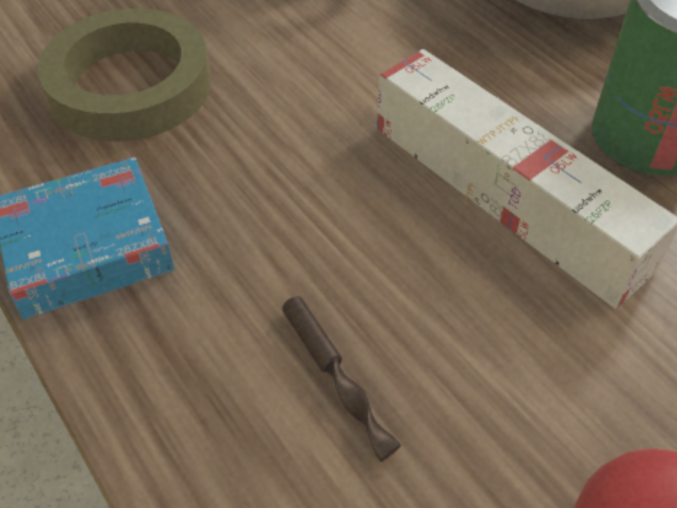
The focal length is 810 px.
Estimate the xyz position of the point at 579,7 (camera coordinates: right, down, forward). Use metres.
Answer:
(0.166, -0.169, 0.548)

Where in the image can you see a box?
[525, 177]

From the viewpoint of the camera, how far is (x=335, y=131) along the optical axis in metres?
0.523

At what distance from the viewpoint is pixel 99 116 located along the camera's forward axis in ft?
1.645

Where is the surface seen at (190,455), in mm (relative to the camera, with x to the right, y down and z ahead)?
(-70, 94, 387)

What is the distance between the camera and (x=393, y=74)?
1.596 ft

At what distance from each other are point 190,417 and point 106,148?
200 mm

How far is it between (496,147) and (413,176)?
6.6cm

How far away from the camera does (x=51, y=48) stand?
1.766 feet

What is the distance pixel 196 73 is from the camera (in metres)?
0.522

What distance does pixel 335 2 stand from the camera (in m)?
0.611

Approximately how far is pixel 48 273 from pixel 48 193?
57mm

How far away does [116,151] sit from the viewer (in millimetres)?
512

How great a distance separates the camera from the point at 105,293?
17.50 inches
